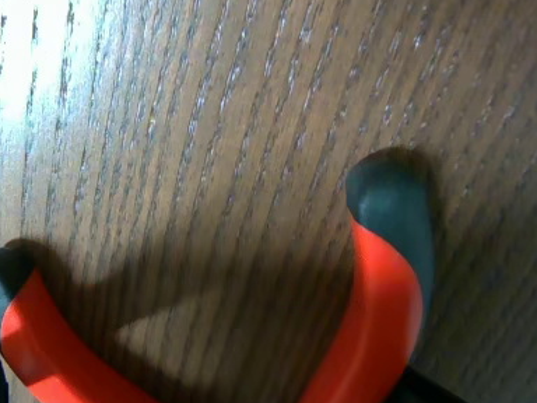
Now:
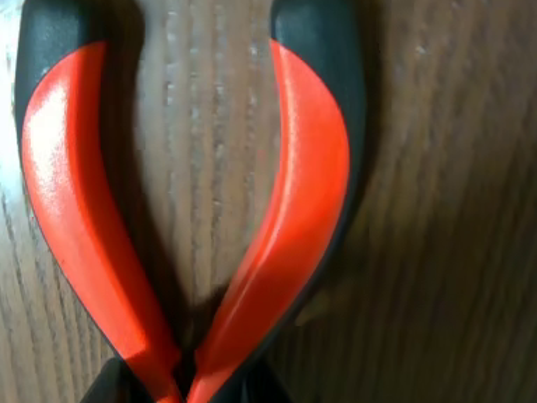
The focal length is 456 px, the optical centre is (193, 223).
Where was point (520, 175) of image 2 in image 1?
[489, 343]
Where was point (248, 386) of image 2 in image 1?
on the gripper
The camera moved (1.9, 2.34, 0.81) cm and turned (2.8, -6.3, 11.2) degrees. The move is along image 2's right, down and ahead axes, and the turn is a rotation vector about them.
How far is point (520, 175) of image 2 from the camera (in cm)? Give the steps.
Same point in image 1: (489, 343)
Lens distortion: too large to triangulate
Depth by eye ≈ 7.4 cm
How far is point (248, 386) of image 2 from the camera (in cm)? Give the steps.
Same point in image 1: it moves with the camera, so can't triangulate
Depth by eye ≈ 8.0 cm
